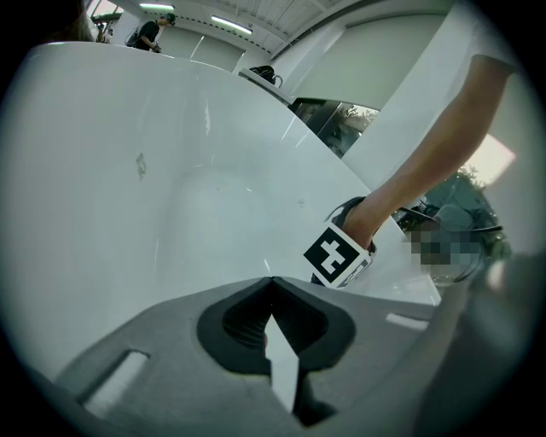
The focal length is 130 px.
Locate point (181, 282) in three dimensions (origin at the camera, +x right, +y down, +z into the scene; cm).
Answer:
(-24.5, 17.8, 28.1)

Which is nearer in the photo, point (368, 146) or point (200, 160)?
point (368, 146)

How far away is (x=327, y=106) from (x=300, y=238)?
1.295 m

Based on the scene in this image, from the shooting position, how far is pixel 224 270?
0.380 metres

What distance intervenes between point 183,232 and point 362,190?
0.581 meters

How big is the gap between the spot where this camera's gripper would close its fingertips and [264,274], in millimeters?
359

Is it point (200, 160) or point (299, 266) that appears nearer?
point (299, 266)

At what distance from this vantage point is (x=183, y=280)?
11.38 inches

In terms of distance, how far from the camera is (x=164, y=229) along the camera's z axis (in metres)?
0.343

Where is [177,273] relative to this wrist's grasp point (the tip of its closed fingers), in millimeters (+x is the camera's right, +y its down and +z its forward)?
(-270, 105, 179)

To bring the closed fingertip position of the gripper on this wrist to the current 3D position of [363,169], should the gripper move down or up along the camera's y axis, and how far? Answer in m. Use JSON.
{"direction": "up", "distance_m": 0.222}

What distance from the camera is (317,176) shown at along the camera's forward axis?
1.562 feet

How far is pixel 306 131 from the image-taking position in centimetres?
61.0

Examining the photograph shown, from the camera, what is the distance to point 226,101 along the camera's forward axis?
0.568 m

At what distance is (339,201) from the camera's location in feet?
1.240

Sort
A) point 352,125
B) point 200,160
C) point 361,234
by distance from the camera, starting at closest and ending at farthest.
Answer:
point 361,234 → point 200,160 → point 352,125

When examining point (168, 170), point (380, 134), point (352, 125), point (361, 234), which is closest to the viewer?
point (361, 234)

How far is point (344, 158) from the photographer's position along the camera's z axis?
0.461m

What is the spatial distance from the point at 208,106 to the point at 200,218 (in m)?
0.595

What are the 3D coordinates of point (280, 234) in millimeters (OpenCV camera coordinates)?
(31, 72, 506)

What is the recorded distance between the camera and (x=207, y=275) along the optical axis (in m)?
0.341

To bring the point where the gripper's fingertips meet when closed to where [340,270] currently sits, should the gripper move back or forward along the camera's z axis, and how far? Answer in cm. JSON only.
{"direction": "forward", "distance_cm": 3.4}

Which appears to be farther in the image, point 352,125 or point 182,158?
point 352,125

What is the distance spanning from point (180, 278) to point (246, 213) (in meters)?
0.383

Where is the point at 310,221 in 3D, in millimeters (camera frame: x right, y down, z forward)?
(133, 19, 435)

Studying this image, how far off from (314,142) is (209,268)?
0.675m

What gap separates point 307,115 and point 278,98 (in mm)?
767
